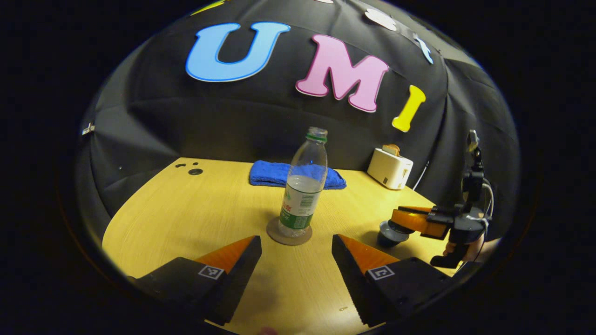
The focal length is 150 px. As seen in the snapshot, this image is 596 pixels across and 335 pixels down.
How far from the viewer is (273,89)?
40.9 centimetres

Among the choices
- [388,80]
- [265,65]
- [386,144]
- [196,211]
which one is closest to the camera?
[196,211]

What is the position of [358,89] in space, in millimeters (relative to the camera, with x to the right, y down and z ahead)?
(233, -348, 455)

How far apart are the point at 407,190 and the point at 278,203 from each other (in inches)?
25.28

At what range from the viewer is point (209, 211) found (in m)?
0.291

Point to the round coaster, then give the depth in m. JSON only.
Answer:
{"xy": [288, 235], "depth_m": 0.268}

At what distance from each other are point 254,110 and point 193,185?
33.0 cm

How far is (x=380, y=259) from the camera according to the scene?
0.081 m

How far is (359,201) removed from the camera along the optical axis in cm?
45.4

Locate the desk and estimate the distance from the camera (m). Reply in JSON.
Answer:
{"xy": [186, 214], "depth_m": 0.259}

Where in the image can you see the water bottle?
(302, 193)

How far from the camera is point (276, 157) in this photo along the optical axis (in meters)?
0.564

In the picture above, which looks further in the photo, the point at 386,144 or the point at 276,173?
the point at 386,144

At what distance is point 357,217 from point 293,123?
40.0 centimetres

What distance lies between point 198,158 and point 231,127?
217mm

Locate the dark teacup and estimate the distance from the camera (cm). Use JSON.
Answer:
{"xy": [390, 234], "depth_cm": 23.6}

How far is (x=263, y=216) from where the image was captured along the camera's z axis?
0.326 meters

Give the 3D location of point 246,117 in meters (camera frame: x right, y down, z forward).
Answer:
(-0.170, -0.199, 0.448)

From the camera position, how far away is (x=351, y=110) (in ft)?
1.673

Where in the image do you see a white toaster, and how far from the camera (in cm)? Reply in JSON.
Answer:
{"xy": [389, 168], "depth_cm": 56.4}

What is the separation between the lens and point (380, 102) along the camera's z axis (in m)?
0.503

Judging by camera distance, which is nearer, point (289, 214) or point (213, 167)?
point (289, 214)

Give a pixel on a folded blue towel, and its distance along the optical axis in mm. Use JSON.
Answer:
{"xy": [268, 174], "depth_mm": 457}
